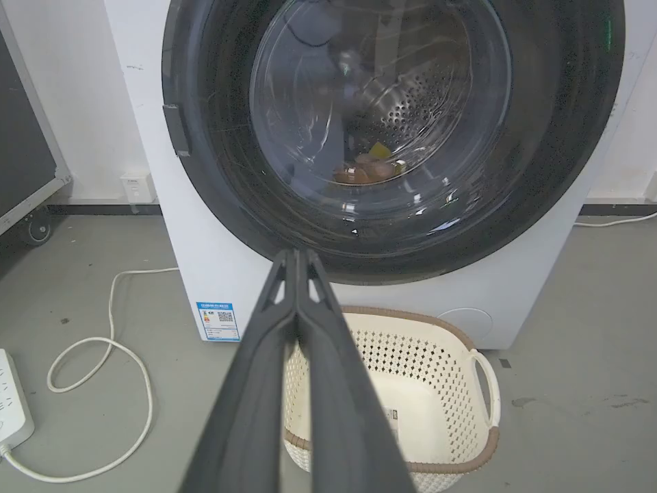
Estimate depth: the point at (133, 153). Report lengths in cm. Somewhere near 101.4 cm.
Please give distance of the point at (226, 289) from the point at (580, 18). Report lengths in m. It comes to 0.583 m.
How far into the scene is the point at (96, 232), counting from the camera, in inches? Looks like 41.8 in.
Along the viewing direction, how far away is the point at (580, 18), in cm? That's 32.2 cm.
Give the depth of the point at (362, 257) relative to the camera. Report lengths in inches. It's about 19.1 in away.
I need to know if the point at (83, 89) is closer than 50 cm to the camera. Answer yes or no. no
